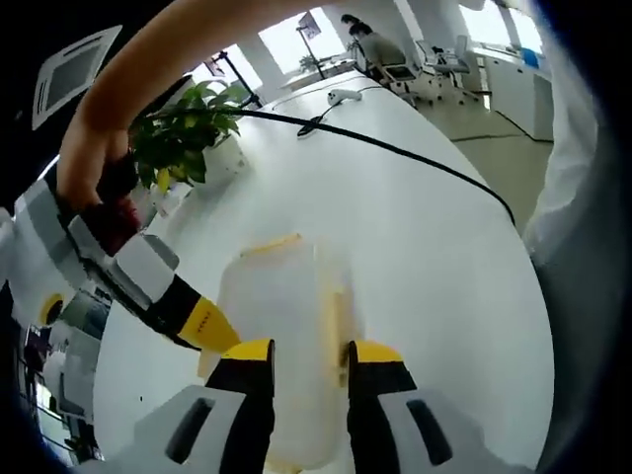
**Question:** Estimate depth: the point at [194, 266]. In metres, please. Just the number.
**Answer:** 0.371

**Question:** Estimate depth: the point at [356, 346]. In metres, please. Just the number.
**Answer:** 0.100

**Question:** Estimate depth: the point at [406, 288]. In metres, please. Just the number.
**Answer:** 0.180

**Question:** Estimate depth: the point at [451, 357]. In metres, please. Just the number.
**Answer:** 0.123

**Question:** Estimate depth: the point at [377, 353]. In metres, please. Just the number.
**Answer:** 0.091

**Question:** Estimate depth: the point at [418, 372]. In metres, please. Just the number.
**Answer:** 0.130

